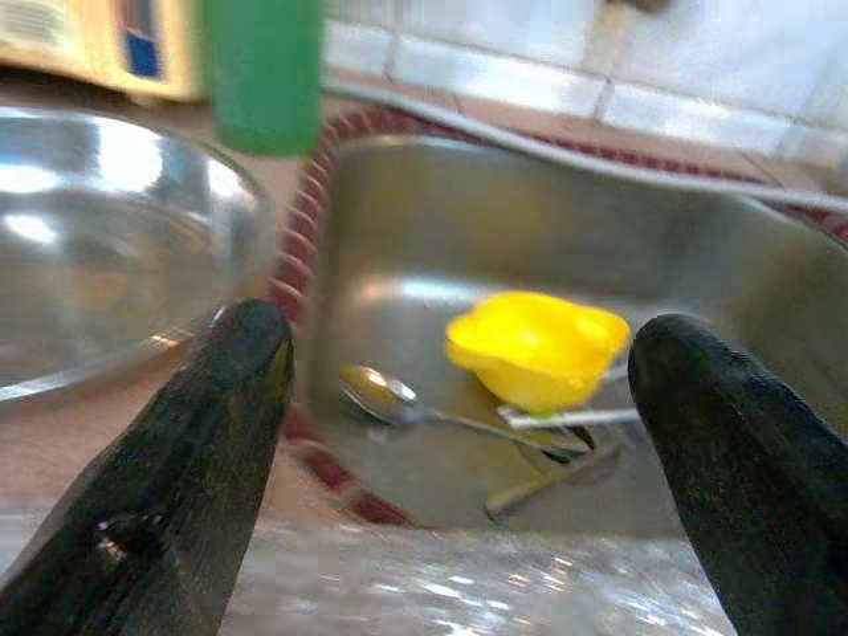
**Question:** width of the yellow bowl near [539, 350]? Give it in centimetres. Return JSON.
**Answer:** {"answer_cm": 11.6}

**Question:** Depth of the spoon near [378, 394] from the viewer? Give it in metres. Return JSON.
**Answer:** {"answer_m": 0.361}

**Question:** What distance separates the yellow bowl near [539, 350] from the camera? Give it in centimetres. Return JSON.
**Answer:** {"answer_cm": 40.8}

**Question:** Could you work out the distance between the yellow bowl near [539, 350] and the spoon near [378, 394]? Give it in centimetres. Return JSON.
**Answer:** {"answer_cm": 13.1}

